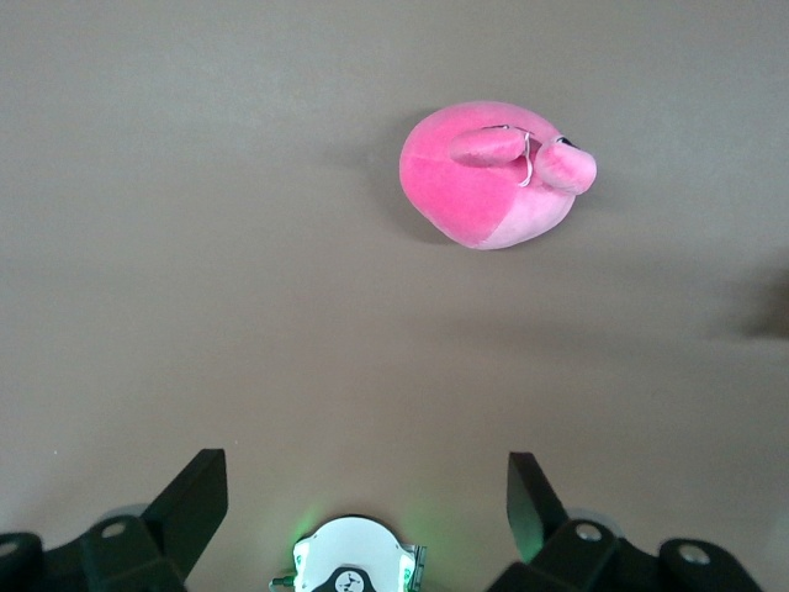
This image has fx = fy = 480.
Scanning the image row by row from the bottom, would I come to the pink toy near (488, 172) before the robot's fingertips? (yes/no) No
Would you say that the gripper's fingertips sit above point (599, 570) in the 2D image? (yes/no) Yes
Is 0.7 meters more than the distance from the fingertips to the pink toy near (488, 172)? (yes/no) Yes
